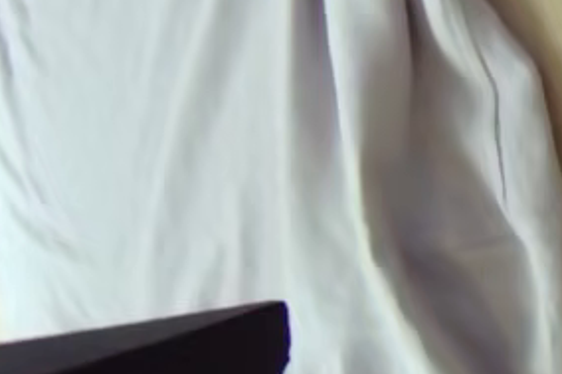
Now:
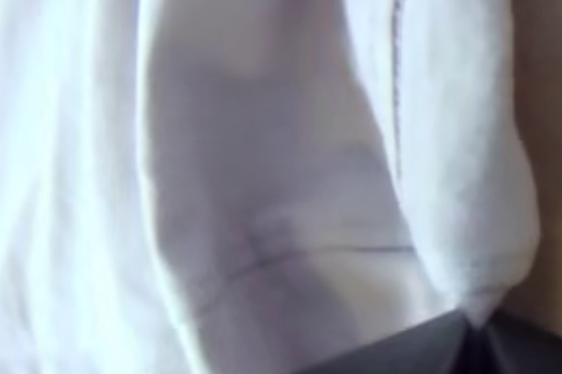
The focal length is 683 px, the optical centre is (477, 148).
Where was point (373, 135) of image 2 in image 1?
[473, 189]
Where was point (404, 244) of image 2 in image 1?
[495, 240]
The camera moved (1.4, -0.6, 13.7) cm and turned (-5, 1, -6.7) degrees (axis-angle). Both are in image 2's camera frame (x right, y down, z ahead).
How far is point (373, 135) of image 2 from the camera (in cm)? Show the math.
In image 1: (473, 189)
Lens distortion: small
Corrected for the turn = (473, 189) rotated by (5, -1, 6.7) degrees = (460, 128)
Parallax in x = 460 - 373 = 87 px
Pixels from centre = 460 - 477 = -17 px
Depth = (focal length * move right - pixels from centre * move ahead) / parallax = (683 * 1.4 - (-17) * 13.7) / 87 = (956.2 - (-232.9)) / 87 = 1189.1 / 87 = 13.7 cm
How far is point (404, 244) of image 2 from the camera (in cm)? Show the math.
In image 1: (495, 240)
Lens distortion: small
Corrected for the turn = (495, 240) rotated by (5, -1, 6.7) degrees = (476, 181)
Parallax in x = 476 - 404 = 72 px
Pixels from centre = 476 - 477 = -1 px
Depth = (focal length * move right - pixels from centre * move ahead) / parallax = (683 * 1.4 - (-1) * 13.7) / 72 = (956.2 - (-13.7)) / 72 = 969.9 / 72 = 13.5 cm
